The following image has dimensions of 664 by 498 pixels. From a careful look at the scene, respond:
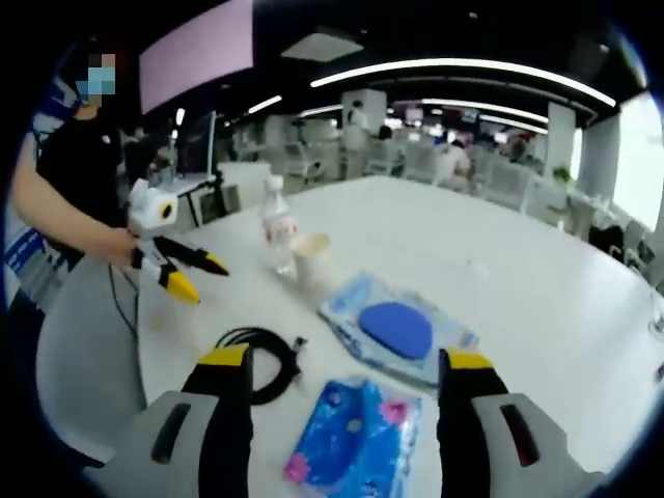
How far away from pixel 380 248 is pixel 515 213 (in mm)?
689

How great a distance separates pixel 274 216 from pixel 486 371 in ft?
1.131

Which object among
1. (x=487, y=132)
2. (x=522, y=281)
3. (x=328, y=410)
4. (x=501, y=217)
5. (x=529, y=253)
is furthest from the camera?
(x=487, y=132)

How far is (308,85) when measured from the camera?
13.732ft

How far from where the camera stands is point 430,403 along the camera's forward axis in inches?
7.29

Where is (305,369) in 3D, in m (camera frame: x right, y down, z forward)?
(-0.044, 0.140, 0.234)

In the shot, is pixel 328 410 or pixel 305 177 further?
pixel 305 177

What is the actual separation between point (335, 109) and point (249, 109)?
7.088ft

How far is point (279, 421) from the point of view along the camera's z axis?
6.81 inches

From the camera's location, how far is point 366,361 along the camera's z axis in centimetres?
24.2

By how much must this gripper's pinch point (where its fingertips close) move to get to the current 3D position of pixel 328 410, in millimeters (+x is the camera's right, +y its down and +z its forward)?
(-26, 106, 55)

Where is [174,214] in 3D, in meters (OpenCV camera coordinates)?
(-0.254, -0.059, 0.259)

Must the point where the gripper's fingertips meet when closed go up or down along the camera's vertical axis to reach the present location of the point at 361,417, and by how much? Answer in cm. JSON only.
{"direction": "down", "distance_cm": 10.0}

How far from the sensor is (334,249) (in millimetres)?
479

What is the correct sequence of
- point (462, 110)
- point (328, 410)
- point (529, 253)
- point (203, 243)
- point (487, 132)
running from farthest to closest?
point (487, 132) > point (462, 110) > point (203, 243) > point (529, 253) > point (328, 410)

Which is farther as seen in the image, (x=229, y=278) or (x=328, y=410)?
(x=229, y=278)

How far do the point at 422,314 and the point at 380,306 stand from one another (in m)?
0.062

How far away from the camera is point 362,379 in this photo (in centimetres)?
22.1

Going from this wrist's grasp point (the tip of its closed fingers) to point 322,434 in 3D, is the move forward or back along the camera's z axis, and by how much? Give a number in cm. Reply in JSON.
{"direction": "forward", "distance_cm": 3.0}

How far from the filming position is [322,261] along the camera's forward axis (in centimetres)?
32.2

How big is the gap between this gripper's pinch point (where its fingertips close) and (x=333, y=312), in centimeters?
18.0

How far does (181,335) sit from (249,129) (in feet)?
18.078

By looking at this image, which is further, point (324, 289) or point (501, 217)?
point (501, 217)

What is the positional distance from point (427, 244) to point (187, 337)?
51.8cm

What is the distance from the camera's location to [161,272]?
201 millimetres

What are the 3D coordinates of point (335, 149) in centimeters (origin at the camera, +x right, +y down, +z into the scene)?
(-13.1, -201.2, 396.3)

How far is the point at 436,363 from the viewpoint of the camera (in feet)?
0.717
